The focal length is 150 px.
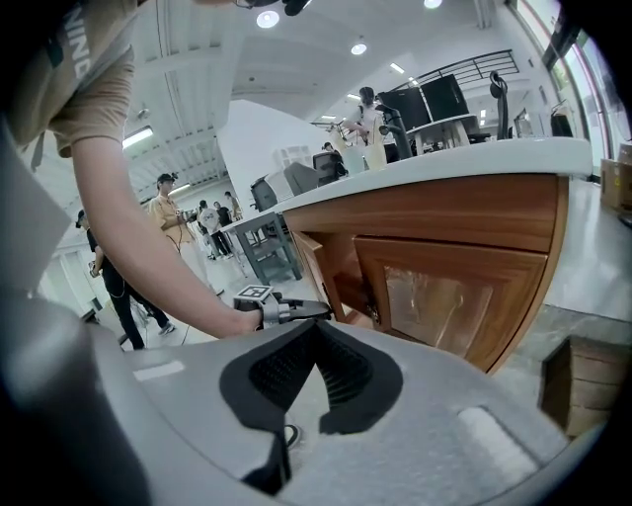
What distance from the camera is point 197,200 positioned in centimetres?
388.1

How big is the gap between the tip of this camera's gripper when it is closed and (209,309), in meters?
0.183

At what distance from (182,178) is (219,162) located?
1.246 m

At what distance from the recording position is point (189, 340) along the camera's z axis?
1133 mm

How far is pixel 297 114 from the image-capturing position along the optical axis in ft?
18.534

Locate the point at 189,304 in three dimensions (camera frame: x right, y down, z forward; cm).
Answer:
(-18.2, 8.0, 17.1)

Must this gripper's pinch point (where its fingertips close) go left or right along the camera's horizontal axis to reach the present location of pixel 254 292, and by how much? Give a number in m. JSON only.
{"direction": "left", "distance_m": 0.126}

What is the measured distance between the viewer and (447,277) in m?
0.152

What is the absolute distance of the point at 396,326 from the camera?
285 mm

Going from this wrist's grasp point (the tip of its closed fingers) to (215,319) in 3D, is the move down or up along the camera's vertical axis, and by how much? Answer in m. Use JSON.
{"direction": "down", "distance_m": 0.057}

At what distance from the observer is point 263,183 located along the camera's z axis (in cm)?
216.7

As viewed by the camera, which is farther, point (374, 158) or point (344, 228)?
point (374, 158)

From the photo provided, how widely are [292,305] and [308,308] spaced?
0.033 meters

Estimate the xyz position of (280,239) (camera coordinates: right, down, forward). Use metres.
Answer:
(-0.318, -0.094, 1.365)

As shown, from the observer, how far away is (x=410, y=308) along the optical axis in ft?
0.789

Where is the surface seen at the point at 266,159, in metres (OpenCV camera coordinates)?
(-1.108, -2.037, 2.993)

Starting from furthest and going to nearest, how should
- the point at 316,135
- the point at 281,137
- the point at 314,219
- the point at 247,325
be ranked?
the point at 316,135 → the point at 281,137 → the point at 314,219 → the point at 247,325

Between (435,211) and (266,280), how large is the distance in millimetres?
1366

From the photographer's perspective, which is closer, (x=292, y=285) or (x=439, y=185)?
(x=439, y=185)

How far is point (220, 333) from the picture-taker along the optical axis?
0.662ft

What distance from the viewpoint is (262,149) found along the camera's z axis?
9.539ft

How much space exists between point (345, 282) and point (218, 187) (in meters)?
5.445

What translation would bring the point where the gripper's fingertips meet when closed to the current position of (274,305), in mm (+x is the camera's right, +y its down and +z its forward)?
(-71, 53, 161)

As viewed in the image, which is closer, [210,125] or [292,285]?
[292,285]

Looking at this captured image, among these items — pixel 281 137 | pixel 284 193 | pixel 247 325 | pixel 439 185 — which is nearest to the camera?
pixel 439 185

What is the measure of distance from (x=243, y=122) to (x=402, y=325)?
4179 millimetres

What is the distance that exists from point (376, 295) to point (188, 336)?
1950 millimetres
